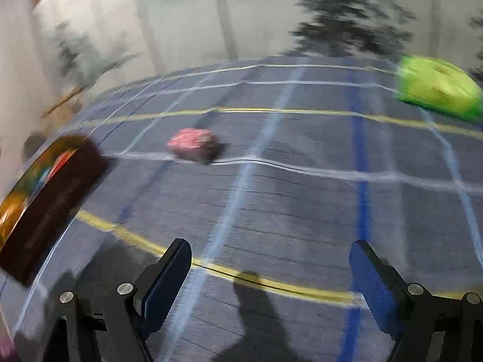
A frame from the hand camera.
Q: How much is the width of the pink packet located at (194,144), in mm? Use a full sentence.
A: The physical width of the pink packet located at (194,144) comes out to 36 mm.
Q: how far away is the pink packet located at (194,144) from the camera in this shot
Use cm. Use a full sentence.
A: From where the picture was taken, the pink packet located at (194,144) is about 22.5 cm away.
